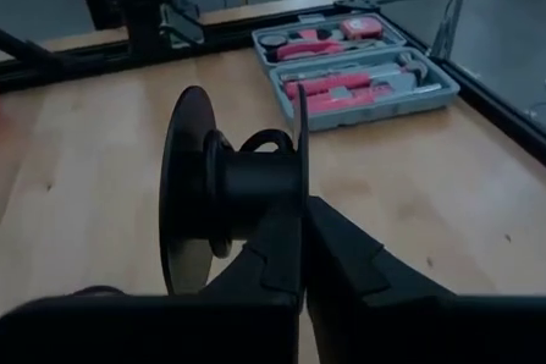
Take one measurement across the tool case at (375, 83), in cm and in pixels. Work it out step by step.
True size ~ 20.1 cm
Edge pixels: (278, 101), (443, 71)
Size in pixels = sqrt((443 - 278)**2 + (101 - 71)**2) = 168 px
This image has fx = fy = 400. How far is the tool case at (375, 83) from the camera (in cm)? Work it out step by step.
Distance from the camera = focal length * true size / size in pixels = 400 * 20.1 / 168 = 47.9 cm
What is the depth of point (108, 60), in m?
0.583
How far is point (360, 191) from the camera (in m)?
0.368
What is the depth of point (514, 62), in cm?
203.4
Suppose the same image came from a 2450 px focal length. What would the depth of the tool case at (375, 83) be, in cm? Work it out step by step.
Distance from the camera = focal length * true size / size in pixels = 2450 * 20.1 / 168 = 293.1 cm
